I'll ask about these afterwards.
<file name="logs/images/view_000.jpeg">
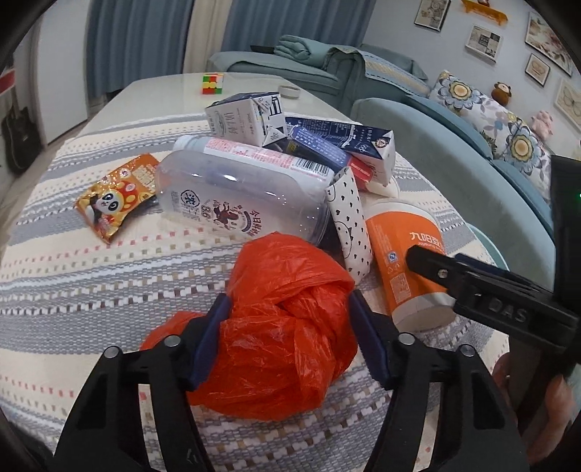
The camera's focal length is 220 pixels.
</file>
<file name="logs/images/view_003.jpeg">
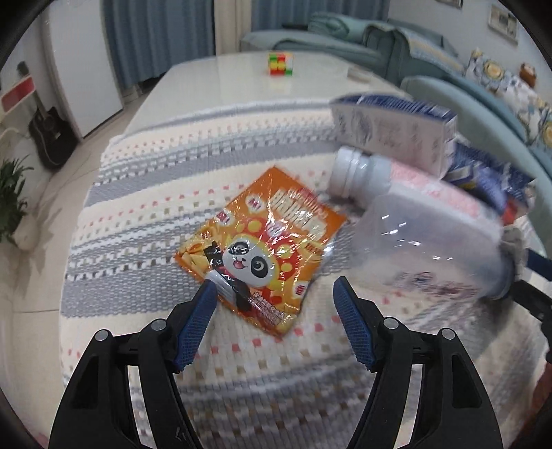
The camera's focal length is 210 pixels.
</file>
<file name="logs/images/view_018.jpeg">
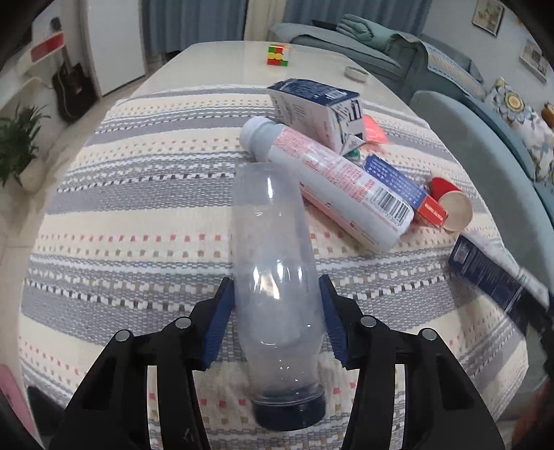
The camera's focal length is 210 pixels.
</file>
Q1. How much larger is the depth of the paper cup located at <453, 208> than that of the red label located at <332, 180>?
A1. 3.1 centimetres.

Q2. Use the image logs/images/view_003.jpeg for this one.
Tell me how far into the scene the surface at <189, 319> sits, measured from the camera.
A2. 7.9 centimetres.

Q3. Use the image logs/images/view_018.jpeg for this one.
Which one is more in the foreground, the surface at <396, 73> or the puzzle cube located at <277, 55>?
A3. The puzzle cube located at <277, 55>.

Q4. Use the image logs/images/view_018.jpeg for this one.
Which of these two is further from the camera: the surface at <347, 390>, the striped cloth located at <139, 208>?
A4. The striped cloth located at <139, 208>.

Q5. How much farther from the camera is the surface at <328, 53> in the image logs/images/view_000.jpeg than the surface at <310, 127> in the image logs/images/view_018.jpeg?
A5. 87.5 centimetres.

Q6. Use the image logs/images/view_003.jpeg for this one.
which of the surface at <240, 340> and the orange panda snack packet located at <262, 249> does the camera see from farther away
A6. The orange panda snack packet located at <262, 249>.

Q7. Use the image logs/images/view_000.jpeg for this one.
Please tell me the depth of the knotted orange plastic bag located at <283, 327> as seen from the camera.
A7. 9.1 centimetres.

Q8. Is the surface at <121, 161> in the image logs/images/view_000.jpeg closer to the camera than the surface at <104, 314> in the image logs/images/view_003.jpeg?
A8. No.

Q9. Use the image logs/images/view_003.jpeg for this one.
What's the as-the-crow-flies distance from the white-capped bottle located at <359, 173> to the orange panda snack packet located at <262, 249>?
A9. 8.7 centimetres.

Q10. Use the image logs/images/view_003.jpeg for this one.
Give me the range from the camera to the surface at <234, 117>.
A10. 25.7 centimetres.

